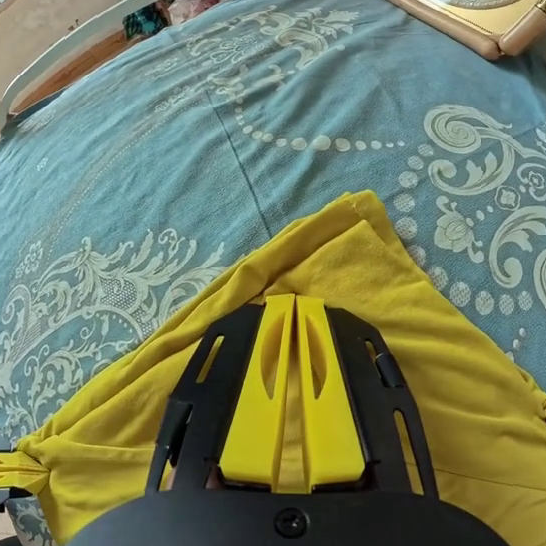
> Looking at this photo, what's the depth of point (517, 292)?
0.178 m.
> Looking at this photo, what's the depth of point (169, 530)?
0.037 m.
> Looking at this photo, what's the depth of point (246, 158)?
0.266 m.
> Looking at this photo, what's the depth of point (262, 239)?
0.229 m.
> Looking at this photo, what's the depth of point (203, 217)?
0.253 m.
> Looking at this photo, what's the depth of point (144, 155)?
0.299 m.
